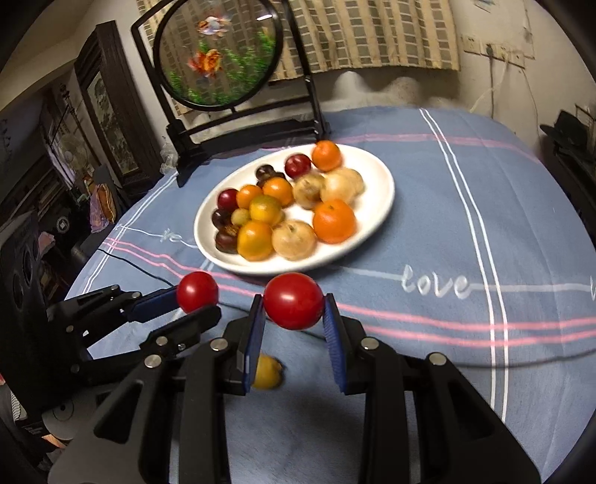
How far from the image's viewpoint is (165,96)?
39.0cm

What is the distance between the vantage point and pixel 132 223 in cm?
40.9

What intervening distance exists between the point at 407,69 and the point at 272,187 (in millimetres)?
897

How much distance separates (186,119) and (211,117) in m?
0.21

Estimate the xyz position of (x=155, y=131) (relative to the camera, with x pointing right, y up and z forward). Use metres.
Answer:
(-0.992, 0.791, 1.266)

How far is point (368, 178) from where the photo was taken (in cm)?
27.6

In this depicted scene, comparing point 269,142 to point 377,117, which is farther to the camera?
point 269,142

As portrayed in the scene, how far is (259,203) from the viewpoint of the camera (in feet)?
0.83

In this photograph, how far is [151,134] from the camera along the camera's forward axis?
1.23 meters

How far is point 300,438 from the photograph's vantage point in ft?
0.39

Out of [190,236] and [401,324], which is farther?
[190,236]

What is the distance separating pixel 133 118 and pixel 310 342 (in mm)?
1646

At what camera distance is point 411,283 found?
0.584 feet

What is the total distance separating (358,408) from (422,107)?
1.08 metres

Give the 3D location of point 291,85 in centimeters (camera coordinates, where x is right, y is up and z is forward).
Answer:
(-1.8, 72.8, 87.3)

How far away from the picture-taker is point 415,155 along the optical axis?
0.965ft

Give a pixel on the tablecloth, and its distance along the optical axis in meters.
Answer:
(447, 231), 0.197 meters

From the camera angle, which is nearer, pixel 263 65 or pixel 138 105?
pixel 263 65
